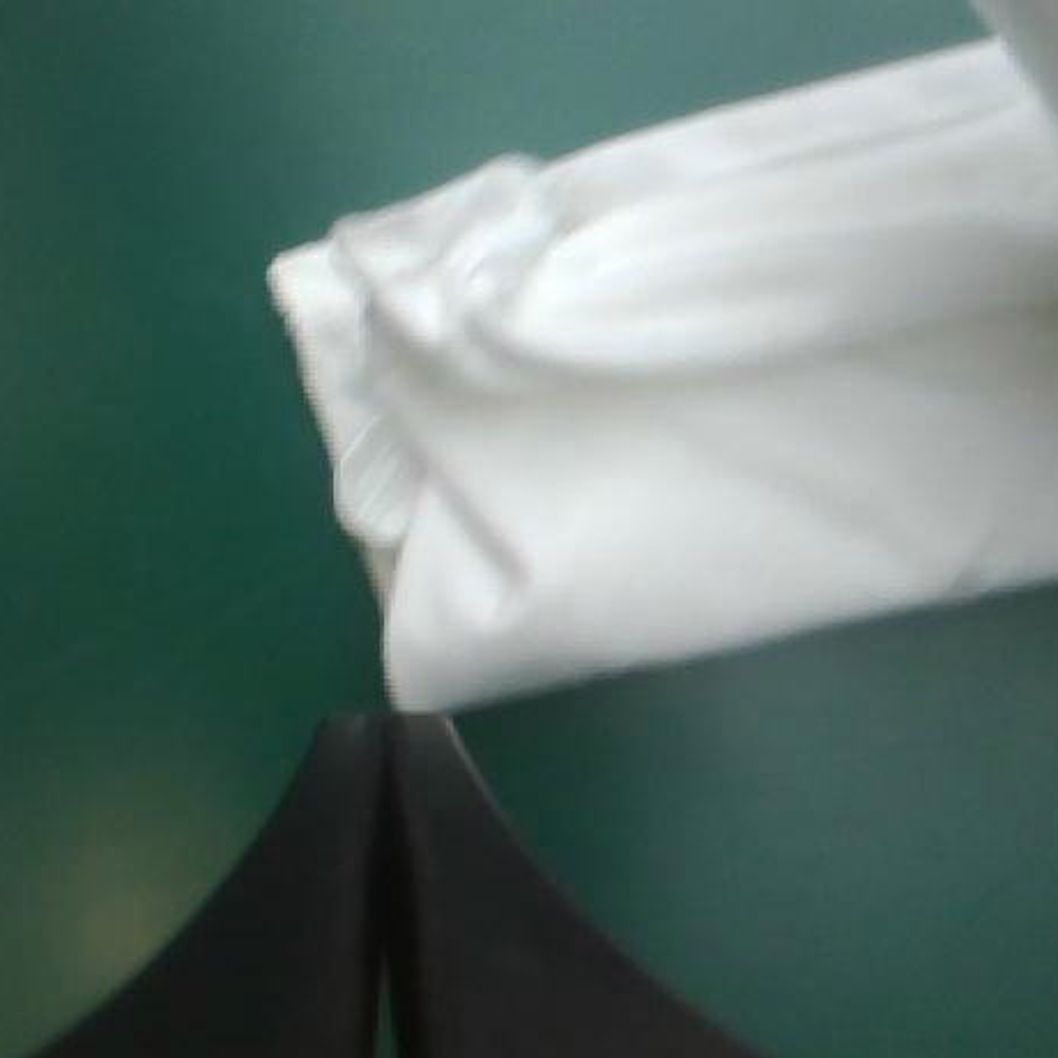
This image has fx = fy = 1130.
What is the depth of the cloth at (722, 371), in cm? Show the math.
True size ≈ 14.2 cm
Endpoints: (663, 126), (786, 634)
Apparent size = √((786 − 663)² + (634 − 126)²) = 523 px
Distance = focal length × true size / apparent size = 1130 × 14.2 / 523 = 30.7 cm
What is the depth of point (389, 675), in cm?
31.0
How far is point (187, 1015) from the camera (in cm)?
6.7
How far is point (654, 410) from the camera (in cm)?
30.6
